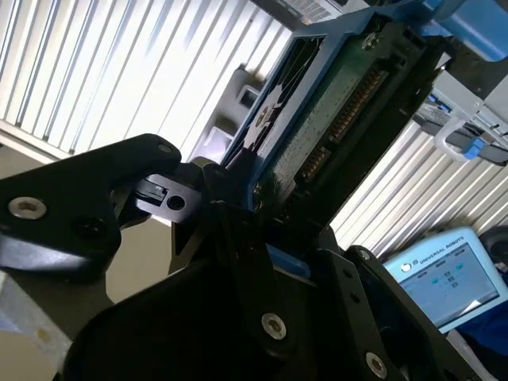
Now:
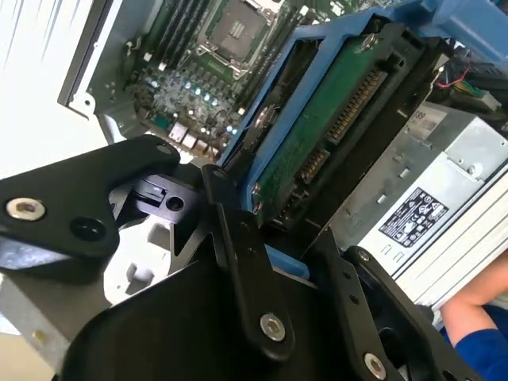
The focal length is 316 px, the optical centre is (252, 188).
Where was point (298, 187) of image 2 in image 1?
moved
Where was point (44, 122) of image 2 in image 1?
out of view
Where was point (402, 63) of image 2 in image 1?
moved
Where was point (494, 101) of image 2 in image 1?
out of view
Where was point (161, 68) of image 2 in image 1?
out of view
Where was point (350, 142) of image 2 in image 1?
moved
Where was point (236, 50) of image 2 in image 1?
out of view
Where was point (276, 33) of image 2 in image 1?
out of view
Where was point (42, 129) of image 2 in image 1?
out of view
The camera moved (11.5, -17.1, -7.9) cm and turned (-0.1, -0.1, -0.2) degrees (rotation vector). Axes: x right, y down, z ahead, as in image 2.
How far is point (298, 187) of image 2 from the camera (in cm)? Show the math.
In image 1: it moved, so can't triangulate
Depth by eye ~ 11.2 cm
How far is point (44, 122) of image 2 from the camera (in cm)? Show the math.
In image 1: out of view, so can't triangulate
Depth by eye ~ 37.9 cm
